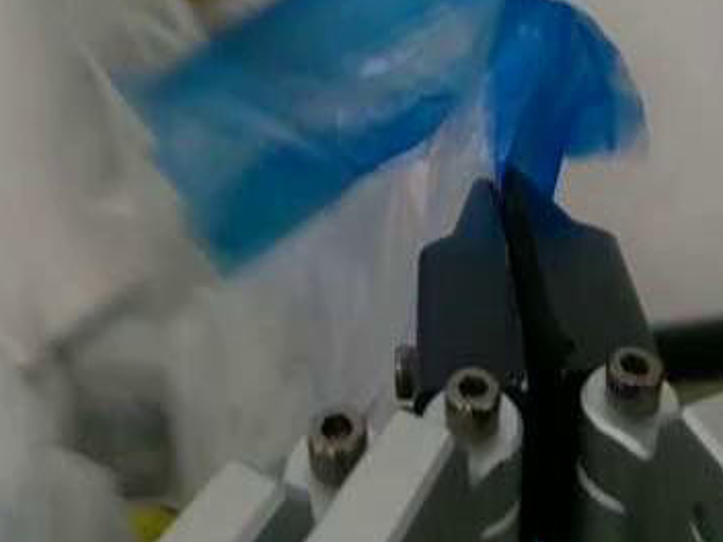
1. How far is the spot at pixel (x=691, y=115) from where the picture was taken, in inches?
approx. 19.2 in
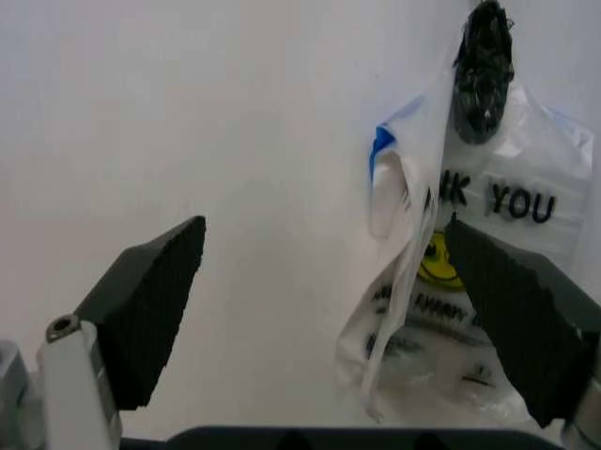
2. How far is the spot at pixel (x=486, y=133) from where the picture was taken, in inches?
approx. 15.9 in
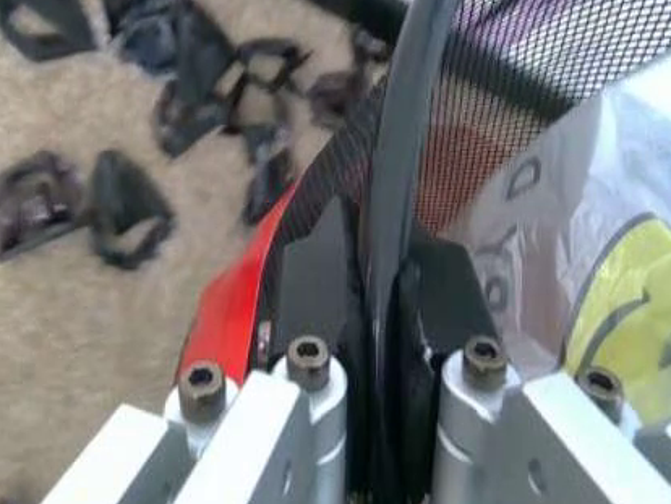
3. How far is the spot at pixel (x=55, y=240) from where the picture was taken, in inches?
approx. 14.0 in
